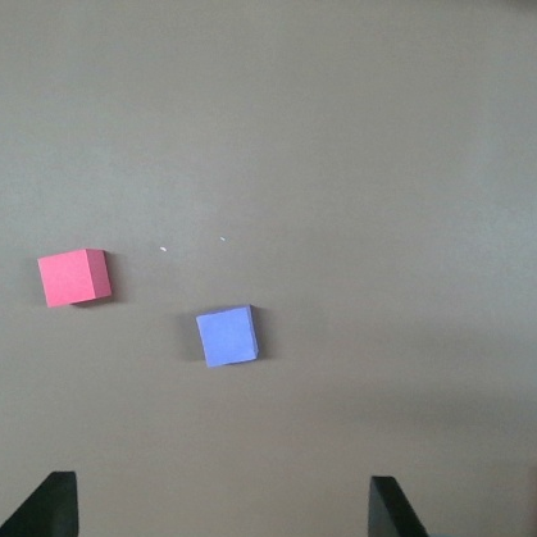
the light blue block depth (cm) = 58.4
